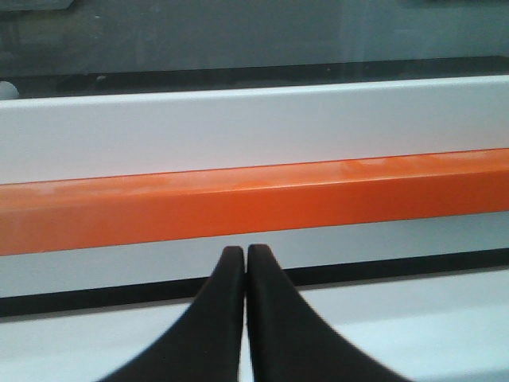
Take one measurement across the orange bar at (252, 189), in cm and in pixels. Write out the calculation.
Real size ≈ 3.0 cm
Edges: (251, 167), (256, 231)
Size in the image = √((256 - 251)² + (231 - 167)²) = 64 px
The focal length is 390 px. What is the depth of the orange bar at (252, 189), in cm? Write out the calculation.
Distance = focal length · real size / size in the image = 390 · 3.0 / 64 = 18.3 cm
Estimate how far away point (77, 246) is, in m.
0.168
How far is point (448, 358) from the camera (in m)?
0.181
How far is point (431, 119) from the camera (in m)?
0.188
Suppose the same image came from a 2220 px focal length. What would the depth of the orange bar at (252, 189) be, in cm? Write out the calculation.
Distance = focal length · real size / size in the image = 2220 · 3.0 / 64 = 104.1 cm
